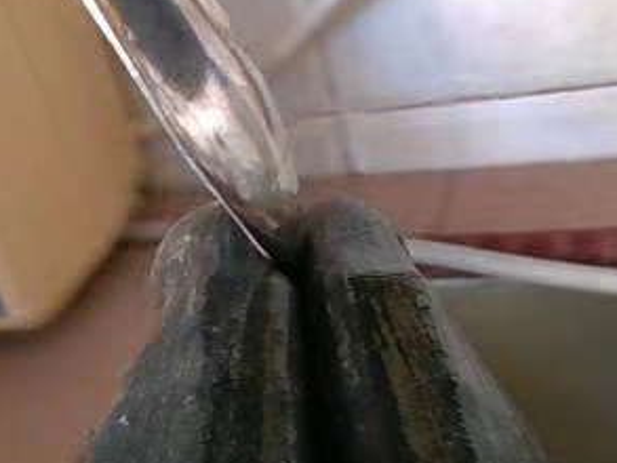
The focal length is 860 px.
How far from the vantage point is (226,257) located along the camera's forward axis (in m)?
0.081

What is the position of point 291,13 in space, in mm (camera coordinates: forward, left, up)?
(424, 10, 111)

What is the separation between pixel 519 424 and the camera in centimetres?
6.7

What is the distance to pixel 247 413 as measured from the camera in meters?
0.062

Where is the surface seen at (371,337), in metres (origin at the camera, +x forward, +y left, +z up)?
(0.069, -0.005, -0.008)

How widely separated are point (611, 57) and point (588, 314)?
122 mm

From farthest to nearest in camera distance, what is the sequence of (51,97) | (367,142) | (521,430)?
(367,142) > (51,97) > (521,430)

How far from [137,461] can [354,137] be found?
39.7cm

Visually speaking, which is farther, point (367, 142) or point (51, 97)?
point (367, 142)

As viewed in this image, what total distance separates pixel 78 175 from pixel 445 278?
0.175m

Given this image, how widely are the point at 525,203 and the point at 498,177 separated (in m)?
0.028

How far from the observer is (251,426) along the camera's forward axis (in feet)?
0.202

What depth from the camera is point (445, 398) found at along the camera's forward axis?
6.4 cm

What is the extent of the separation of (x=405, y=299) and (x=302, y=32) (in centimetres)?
36.9

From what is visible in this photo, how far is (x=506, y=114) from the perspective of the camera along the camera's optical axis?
42.1cm

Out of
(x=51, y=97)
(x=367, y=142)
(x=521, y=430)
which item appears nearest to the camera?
(x=521, y=430)

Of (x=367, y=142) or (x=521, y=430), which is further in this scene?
(x=367, y=142)

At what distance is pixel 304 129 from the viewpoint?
1.495 ft

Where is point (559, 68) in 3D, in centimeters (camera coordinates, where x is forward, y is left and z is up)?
(40.3, -11.6, 7.7)

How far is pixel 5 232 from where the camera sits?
34.8 cm

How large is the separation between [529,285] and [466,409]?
30.3 centimetres

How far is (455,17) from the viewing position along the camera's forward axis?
40.3cm

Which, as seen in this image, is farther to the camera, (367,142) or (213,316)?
(367,142)
